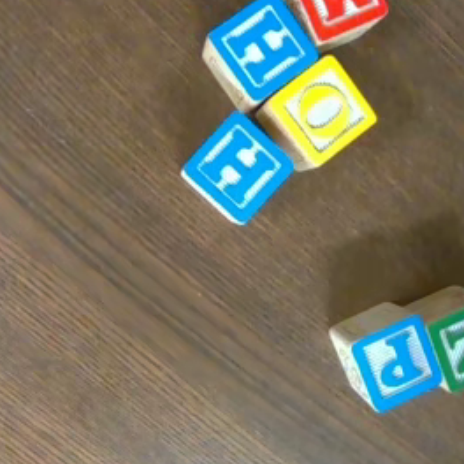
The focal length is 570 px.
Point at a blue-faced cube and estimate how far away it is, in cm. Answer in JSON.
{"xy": [238, 169], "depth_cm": 20.5}
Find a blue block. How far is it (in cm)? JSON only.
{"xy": [394, 354], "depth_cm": 21.6}
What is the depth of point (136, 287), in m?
0.23
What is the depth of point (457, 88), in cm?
24.6
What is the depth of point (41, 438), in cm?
23.0
